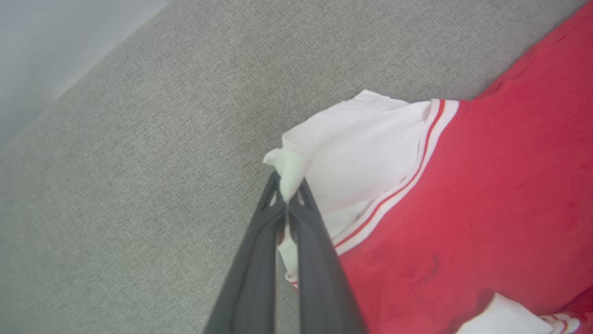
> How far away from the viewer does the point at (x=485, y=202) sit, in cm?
17.1 cm
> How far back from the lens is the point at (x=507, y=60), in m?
0.173 m
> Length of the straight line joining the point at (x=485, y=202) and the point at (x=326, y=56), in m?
0.168 m
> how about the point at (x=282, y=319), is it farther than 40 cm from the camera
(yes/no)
no
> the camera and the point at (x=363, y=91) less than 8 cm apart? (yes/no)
no
